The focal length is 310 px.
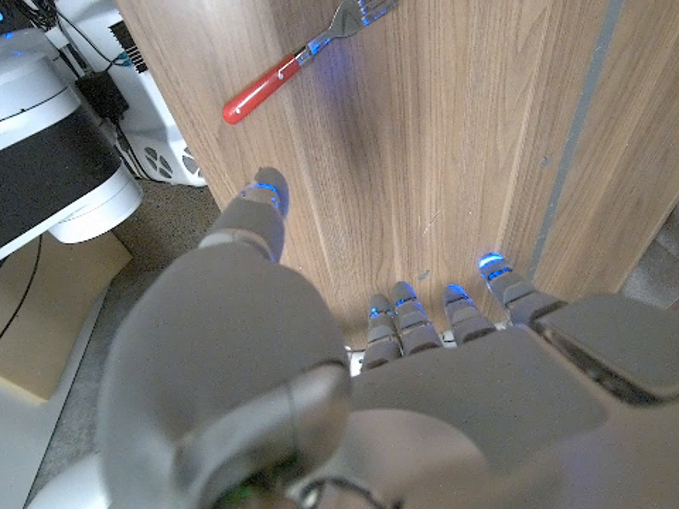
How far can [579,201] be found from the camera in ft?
1.644

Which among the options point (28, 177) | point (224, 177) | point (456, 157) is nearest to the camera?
point (224, 177)

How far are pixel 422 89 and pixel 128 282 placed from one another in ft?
5.023

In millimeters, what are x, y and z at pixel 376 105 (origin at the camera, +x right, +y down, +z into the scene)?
(41, -149, 348)

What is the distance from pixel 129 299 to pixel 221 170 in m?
1.306

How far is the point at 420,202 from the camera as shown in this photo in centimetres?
44.0

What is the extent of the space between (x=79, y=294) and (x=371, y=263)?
49.63 inches

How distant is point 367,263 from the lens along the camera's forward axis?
0.493m

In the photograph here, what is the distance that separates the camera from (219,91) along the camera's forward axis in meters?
0.311

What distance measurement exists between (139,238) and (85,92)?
71.1cm

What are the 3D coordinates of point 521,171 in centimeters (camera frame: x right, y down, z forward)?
(25.6, -10.6, 44.2)

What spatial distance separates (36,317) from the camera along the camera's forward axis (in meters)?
1.017

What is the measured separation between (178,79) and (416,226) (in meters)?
0.331

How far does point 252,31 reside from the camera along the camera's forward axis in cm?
28.8

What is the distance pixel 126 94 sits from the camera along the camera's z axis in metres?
0.814

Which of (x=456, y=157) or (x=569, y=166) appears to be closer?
(x=456, y=157)

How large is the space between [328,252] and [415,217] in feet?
0.439

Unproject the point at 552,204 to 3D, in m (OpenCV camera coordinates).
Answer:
(0.336, -0.072, 0.493)

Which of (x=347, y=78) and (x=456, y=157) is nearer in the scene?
(x=347, y=78)

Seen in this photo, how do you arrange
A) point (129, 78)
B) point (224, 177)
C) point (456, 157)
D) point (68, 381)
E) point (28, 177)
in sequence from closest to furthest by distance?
point (224, 177) < point (456, 157) < point (28, 177) < point (129, 78) < point (68, 381)

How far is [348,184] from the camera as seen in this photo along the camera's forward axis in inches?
15.74

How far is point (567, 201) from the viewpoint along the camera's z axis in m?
0.496

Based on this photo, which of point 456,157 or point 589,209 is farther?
point 589,209
